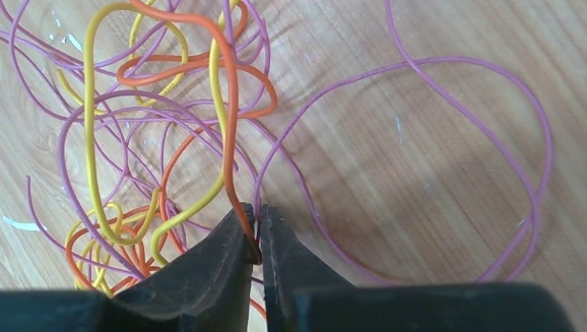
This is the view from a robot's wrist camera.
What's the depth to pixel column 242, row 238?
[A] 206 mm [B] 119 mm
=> B
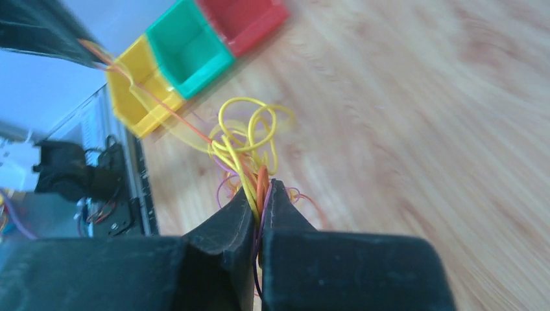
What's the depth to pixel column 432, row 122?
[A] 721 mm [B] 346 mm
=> B
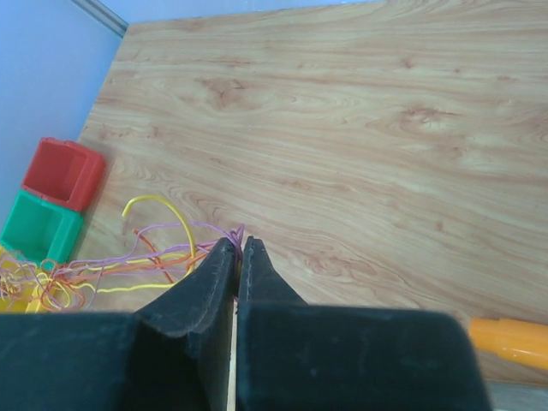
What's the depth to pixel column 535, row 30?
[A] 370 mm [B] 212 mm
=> A
